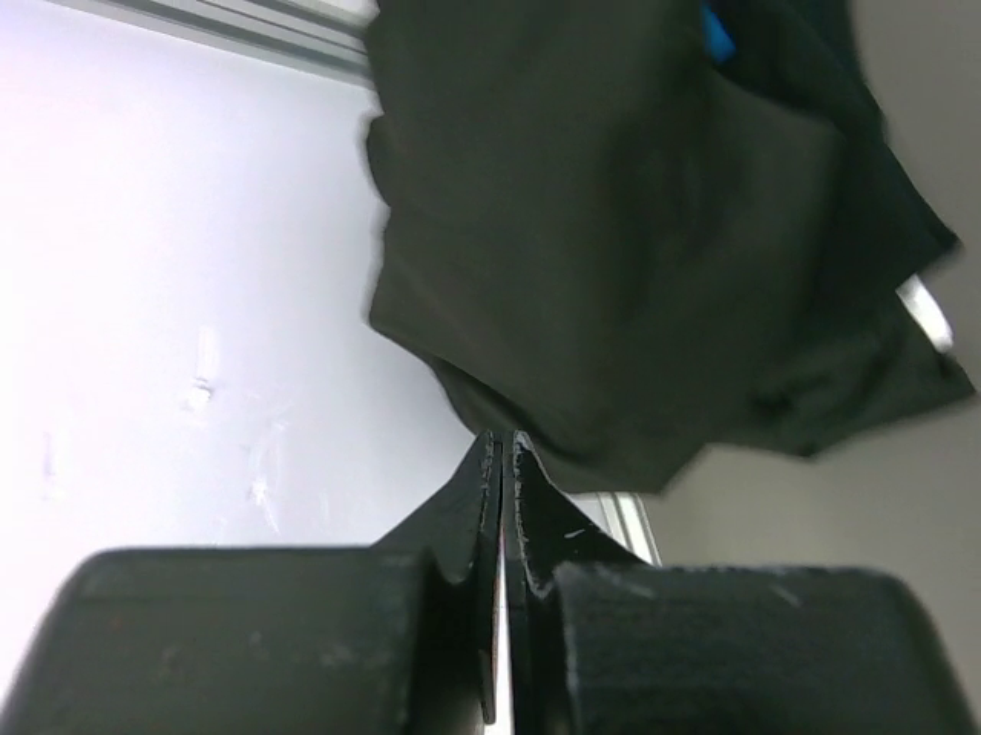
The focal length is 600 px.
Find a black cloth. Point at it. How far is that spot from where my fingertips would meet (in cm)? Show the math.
Where the fingertips would meet: at (502, 445), depth ≈ 14.9 cm
Black cloth: at (607, 261), depth ≈ 19.2 cm
Ahead = object depth - fingertip depth = 19.2 - 14.9 = 4.3 cm
Right of the fingertips ≈ 3.4 cm
Down from the fingertips ≈ -5.4 cm
Total distance = √(ahead² + right² + down²) = √(4.3² + 3.4² + (-5.4)²) = 7.7 cm
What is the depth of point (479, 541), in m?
0.081
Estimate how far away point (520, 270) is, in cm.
20.9
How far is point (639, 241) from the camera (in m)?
0.188
